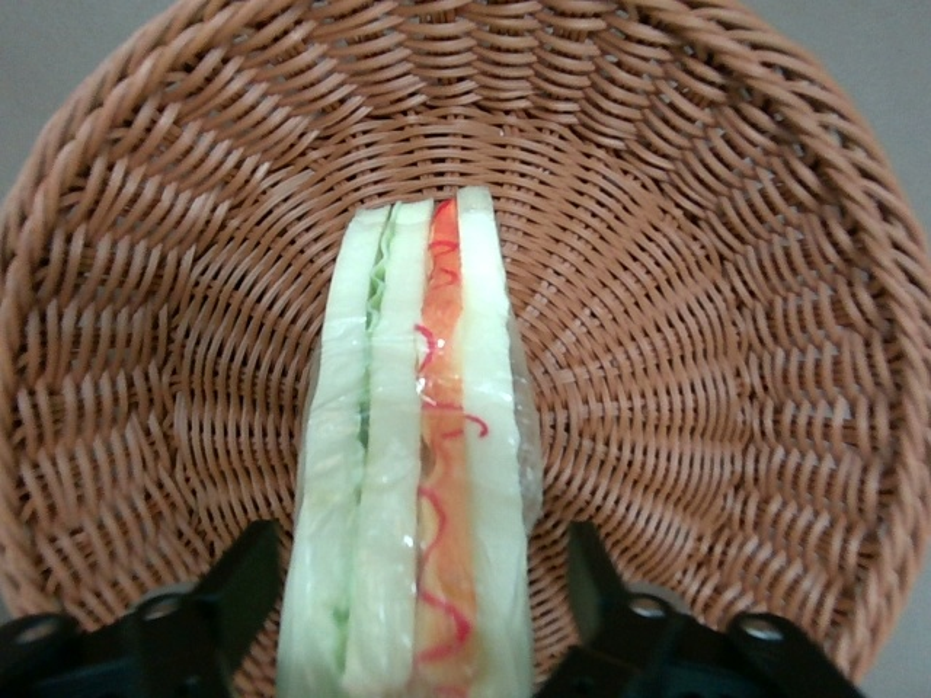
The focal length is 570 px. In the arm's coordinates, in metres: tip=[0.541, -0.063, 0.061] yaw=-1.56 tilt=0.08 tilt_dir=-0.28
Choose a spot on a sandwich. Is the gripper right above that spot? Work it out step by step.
Sandwich: pixel (413, 480)
Where the gripper would land: (427, 537)
Gap right in the image ≈ 0.000 m
Gap up in the image ≈ 0.031 m
Image right, in the arm's axes = (cos(yaw), sin(yaw)) = (cos(-1.56), sin(-1.56)) = (0.011, -1.000)
Image up, in the arm's axes = (-sin(yaw), cos(yaw)) = (1.000, 0.011)
Move = gap right · image right + gap up · image up = 0.000 · (0.011, -1.000) + 0.031 · (1.000, 0.011) = (0.031, 0.000) m
New position = tip + move = (0.541, -0.063) + (0.031, 0.000) = (0.572, -0.063) m
Length of the move = √(0.031² + 0.000²) = 0.031 m
Lined up (within 0.02 m)? 0.031 ≥ 0.02, so no
